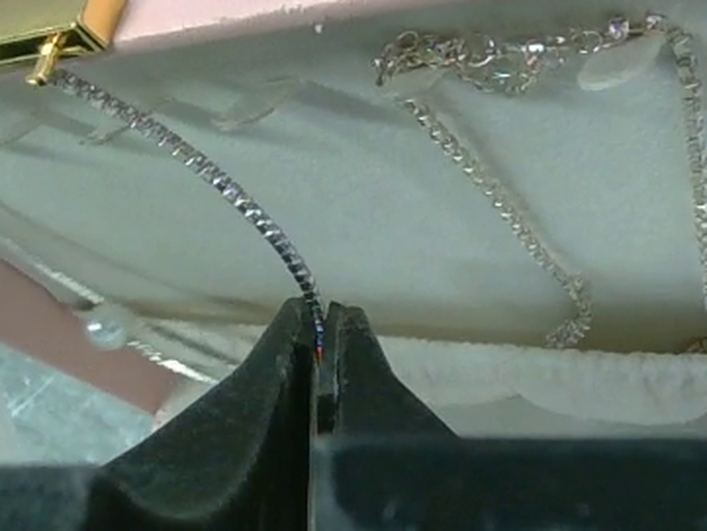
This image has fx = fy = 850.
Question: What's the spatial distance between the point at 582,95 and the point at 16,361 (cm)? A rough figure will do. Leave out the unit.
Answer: 39

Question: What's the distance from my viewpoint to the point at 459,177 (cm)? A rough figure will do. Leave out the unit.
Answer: 14

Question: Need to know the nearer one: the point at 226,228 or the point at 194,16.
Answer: point at 194,16

